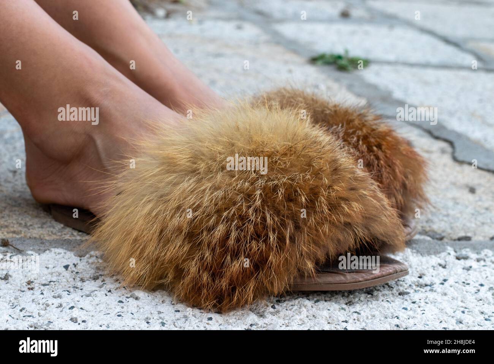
lens-to-leather sole at pixel (298, 284) distance = 52.0 centimetres
lens-to-pixel (296, 166) distance = 52.3 centimetres
lens-to-pixel (167, 221) distance = 51.4 centimetres
lens-to-pixel (66, 238) distance = 59.3 centimetres
